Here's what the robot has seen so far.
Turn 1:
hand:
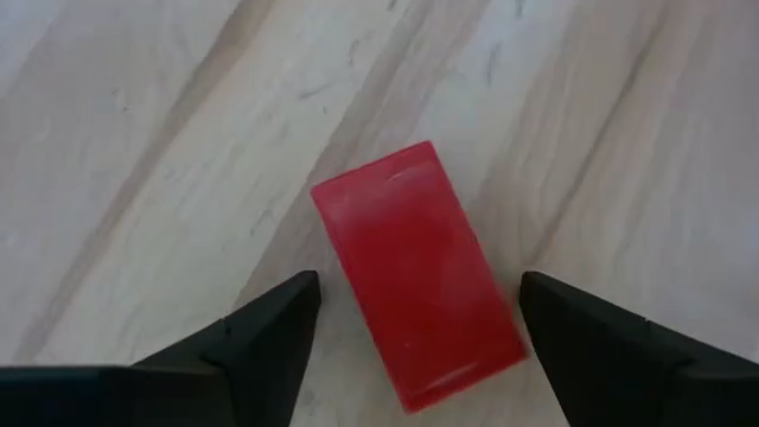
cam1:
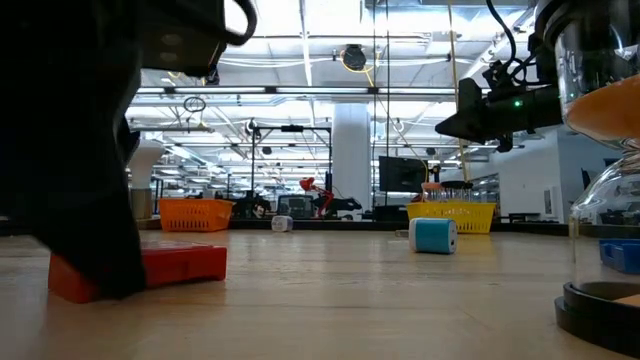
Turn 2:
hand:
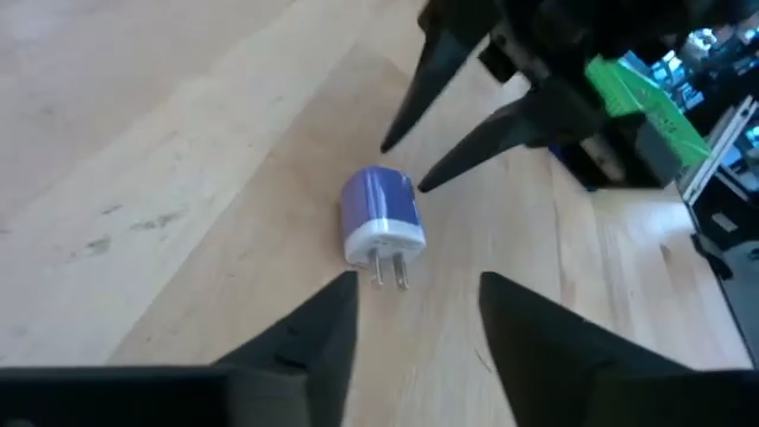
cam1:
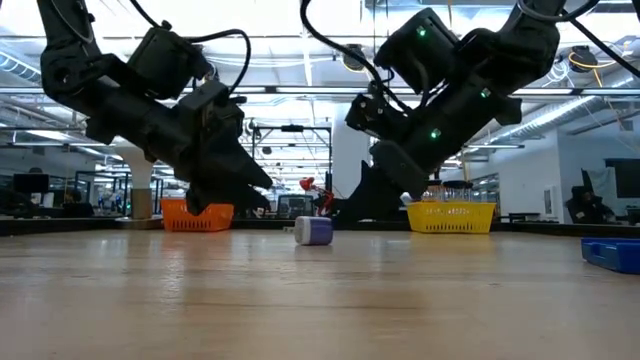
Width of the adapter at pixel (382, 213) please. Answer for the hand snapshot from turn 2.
33 millimetres
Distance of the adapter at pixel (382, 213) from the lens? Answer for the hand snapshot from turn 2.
152 millimetres
